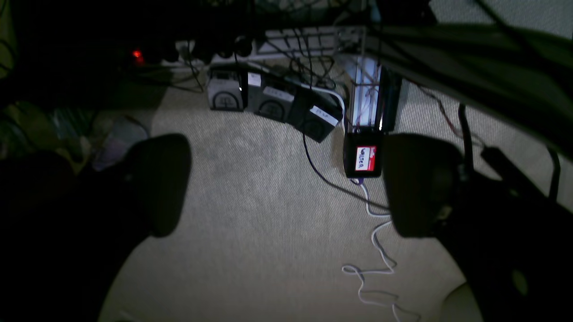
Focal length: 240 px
Estimate the real-world distance between pixel (183, 302) and the red-and-white name label at (364, 158). In m, please. about 1.215m
Need depth of pixel (288, 290) from the camera. In m, please. about 1.153m
closest to cam between pixel (87, 152) and pixel (544, 73)? pixel (544, 73)
quick q: the red-and-white name label at (364, 158) under 0.4m from the cam? (yes/no) no
need distance pixel (87, 152) to pixel (348, 140)
In m, please. about 0.760m
In this image, which is closer: pixel (348, 140) or pixel (187, 263)? pixel (348, 140)
am i right that pixel (440, 104) is further from camera than pixel (183, 302)
(yes/no) no
